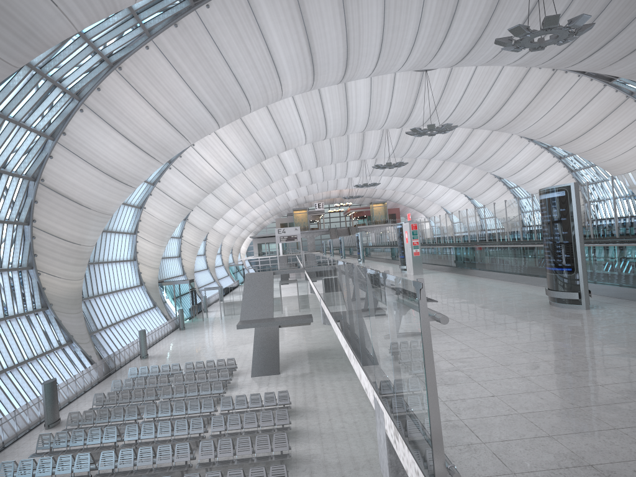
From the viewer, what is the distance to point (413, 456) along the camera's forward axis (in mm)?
3212

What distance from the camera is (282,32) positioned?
2704 centimetres

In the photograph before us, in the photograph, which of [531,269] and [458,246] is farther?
[458,246]

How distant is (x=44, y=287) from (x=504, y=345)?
28.4 metres

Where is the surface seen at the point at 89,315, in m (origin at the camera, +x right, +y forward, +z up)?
(-14.27, 34.35, -4.78)

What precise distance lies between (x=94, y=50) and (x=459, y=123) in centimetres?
3678

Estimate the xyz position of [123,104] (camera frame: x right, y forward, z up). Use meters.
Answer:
(-9.43, 26.67, 6.51)

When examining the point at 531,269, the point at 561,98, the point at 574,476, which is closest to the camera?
the point at 574,476

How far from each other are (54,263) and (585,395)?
98.7 feet

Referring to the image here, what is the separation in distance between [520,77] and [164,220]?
31.9 meters

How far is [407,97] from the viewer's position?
46126mm

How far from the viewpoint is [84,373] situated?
27961mm

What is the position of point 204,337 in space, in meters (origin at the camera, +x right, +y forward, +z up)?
(-8.80, 42.52, -7.65)

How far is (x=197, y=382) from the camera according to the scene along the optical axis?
83.8ft

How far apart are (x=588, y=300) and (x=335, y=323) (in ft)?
12.8

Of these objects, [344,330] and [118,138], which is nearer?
[344,330]

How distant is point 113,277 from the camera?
40892 mm

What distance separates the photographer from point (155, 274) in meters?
49.8

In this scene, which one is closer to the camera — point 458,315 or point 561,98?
point 458,315

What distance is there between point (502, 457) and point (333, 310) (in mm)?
6414

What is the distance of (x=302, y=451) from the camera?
55.7 ft

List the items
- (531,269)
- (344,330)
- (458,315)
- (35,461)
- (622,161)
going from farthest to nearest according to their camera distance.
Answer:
(622,161) > (35,461) > (531,269) > (458,315) > (344,330)

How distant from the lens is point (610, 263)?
9302 millimetres
